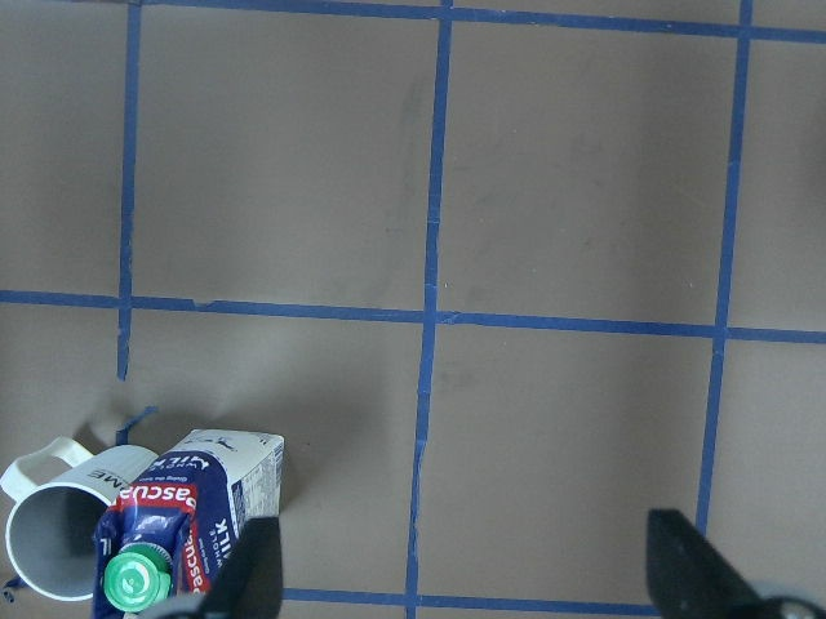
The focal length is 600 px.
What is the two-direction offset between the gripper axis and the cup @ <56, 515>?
28.0cm to the left, 12.0cm down
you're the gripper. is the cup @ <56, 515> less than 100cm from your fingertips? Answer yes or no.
yes
